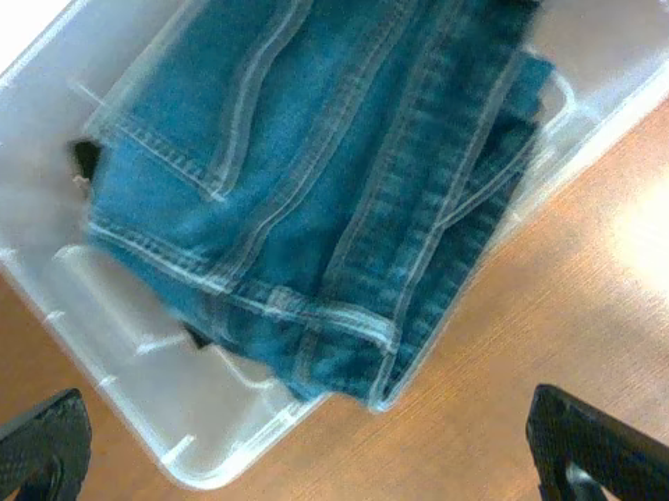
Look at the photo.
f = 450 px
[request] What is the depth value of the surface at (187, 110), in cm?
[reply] 25.3 centimeters
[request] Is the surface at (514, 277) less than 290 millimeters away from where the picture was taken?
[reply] no
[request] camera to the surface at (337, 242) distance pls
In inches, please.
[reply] 8.9 inches
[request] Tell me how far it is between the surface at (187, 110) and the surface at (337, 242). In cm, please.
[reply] 11.7 centimeters
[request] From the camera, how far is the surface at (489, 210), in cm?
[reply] 22.5 centimeters
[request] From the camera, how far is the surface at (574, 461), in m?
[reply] 0.082 meters
